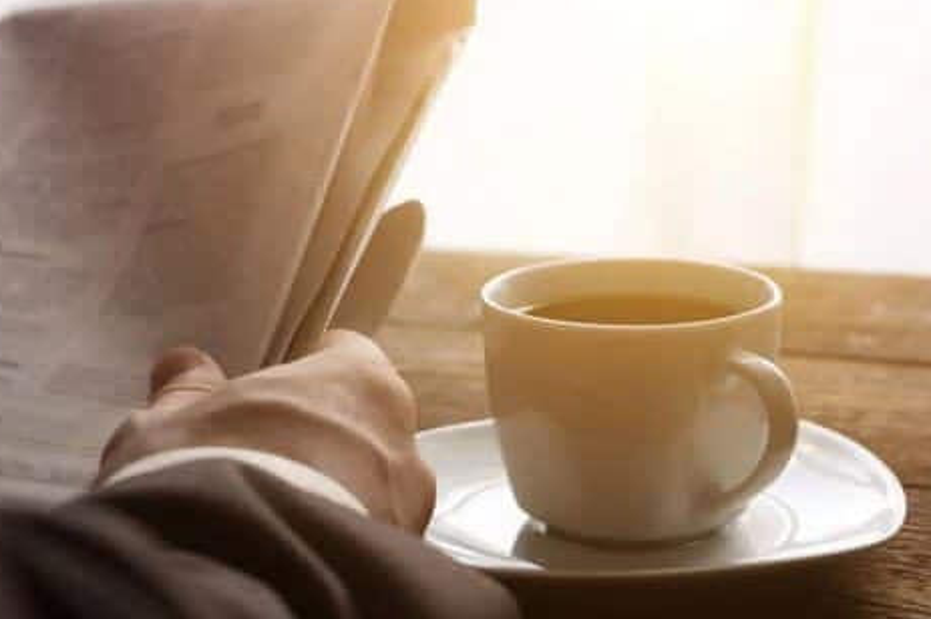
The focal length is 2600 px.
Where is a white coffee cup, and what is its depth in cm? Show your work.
Pixel: (638, 400)
Endpoints: (485, 368), (795, 429)
Size in the image = sqrt((795 - 485)^2 + (429 - 368)^2) = 316 px
True size ≈ 9.7 cm
Depth = focal length * true size / size in the image = 2600 * 9.7 / 316 = 79.8 cm
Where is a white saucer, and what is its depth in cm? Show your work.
Pixel: (757, 537)
Endpoints: (431, 521), (905, 509)
Size in the image = sqrt((905 - 431)^2 + (521 - 509)^2) = 474 px
True size ≈ 15.2 cm
Depth = focal length * true size / size in the image = 2600 * 15.2 / 474 = 83.4 cm
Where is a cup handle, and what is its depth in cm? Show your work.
Pixel: (777, 425)
Endpoints: (759, 491), (769, 360)
Size in the image = sqrt((769 - 759)^2 + (491 - 360)^2) = 131 px
True size ≈ 4.0 cm
Depth = focal length * true size / size in the image = 2600 * 4.0 / 131 = 79.4 cm
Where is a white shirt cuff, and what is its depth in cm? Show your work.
Pixel: (248, 459)
Endpoints: (117, 469), (360, 501)
Size in the image = sqrt((360 - 117)^2 + (501 - 469)^2) = 245 px
True size ≈ 6.8 cm
Depth = focal length * true size / size in the image = 2600 * 6.8 / 245 = 72.2 cm
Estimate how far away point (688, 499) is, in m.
0.800
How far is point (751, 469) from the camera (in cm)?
81.0
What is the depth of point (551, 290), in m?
0.874
